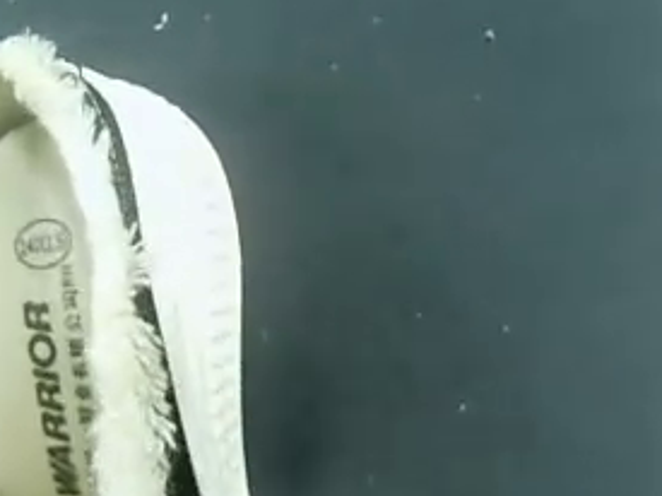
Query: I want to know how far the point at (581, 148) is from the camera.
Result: 4.6 in.
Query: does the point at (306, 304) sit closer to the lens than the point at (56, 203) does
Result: No.
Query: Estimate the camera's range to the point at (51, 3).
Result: Its depth is about 5.2 in.
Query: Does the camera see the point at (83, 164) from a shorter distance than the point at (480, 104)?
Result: Yes.
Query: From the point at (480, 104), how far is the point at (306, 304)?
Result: approx 2.6 in
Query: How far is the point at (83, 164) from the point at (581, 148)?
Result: They're about 4.4 in apart.
